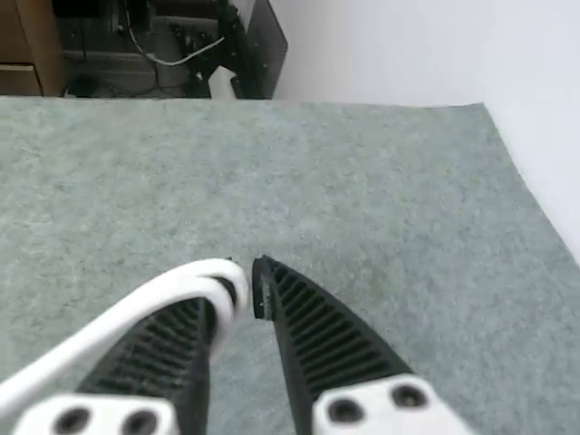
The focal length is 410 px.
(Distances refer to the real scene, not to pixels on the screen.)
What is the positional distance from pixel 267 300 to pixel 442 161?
29.6cm

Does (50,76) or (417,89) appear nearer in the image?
(417,89)

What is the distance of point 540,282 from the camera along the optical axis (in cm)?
33.1

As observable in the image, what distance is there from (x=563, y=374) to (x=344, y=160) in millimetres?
226

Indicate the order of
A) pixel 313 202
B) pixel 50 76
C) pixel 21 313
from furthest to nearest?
pixel 50 76, pixel 313 202, pixel 21 313

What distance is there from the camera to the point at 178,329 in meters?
0.101

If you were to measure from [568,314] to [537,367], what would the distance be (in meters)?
0.059

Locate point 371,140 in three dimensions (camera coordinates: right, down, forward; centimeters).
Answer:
(7.6, -6.5, 36.1)

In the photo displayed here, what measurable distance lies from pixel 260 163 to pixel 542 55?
0.884 ft

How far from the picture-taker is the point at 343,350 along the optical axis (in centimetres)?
9.4

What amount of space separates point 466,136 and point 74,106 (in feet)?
1.120

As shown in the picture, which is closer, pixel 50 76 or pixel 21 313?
pixel 21 313

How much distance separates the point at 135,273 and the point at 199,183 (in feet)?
0.262

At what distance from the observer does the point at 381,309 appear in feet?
0.942

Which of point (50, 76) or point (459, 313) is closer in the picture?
point (459, 313)

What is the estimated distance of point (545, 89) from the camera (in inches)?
14.33

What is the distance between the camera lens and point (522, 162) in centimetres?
38.7

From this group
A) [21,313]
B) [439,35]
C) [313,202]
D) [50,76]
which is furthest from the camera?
[50,76]

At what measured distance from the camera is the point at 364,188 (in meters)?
0.335

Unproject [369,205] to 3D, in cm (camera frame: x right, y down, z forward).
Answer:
(6.8, -0.7, 32.9)

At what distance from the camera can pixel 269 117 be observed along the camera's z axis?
0.347 metres

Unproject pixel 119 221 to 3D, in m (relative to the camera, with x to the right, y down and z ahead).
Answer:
(-0.110, 0.005, 0.275)

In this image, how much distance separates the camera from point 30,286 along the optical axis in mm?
243
